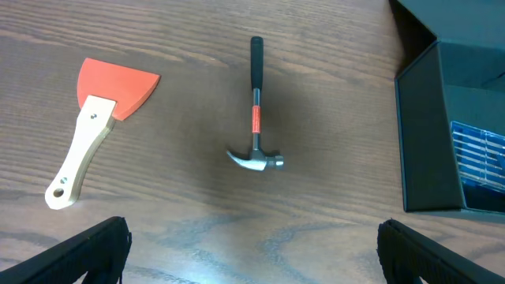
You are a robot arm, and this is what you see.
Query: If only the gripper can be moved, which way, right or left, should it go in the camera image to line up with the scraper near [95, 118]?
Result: Left.
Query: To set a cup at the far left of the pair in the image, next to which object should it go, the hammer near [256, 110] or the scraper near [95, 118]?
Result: The scraper.
